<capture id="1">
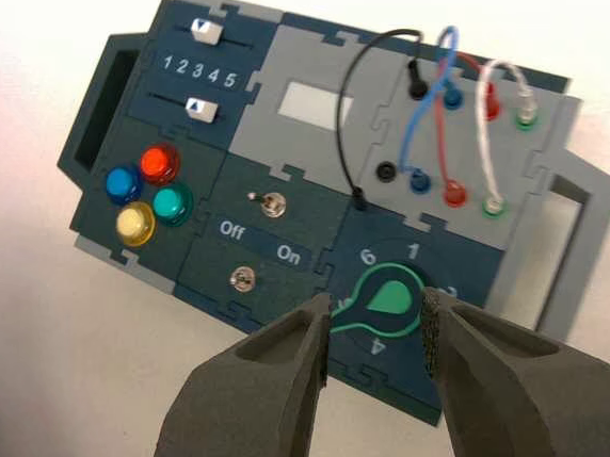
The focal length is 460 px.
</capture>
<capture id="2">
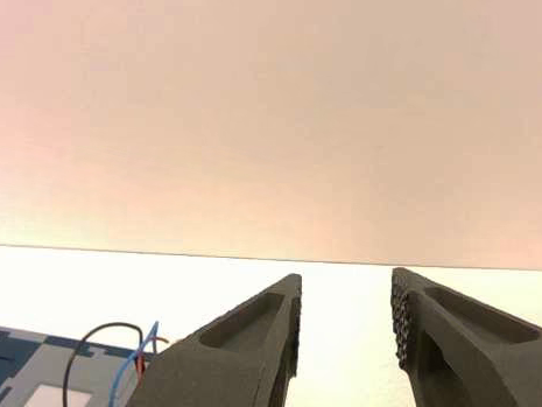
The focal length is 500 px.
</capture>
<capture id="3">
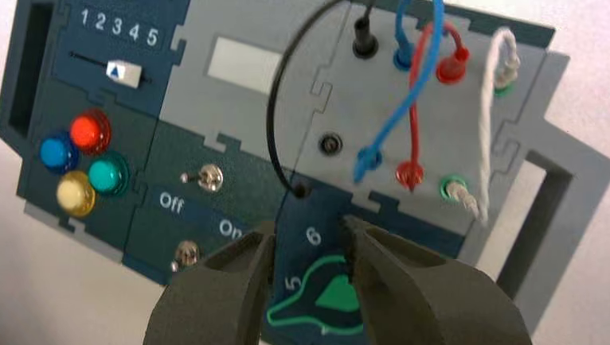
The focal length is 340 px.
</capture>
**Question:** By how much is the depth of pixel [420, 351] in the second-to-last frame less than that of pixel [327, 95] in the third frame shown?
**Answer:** 7.7 centimeters

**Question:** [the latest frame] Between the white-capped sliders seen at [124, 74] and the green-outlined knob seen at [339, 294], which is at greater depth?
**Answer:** The white-capped sliders

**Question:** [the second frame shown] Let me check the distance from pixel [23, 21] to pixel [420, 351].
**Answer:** About 57.4 centimeters

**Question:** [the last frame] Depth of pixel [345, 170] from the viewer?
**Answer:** About 19.2 centimeters

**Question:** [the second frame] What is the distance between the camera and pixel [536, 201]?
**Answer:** About 54.3 centimeters

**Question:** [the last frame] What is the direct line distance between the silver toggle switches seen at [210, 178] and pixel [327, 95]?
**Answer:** About 8.7 centimeters

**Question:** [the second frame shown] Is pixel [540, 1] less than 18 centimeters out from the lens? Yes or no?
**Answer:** No

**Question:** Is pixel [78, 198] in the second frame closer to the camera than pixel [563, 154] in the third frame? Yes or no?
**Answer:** No

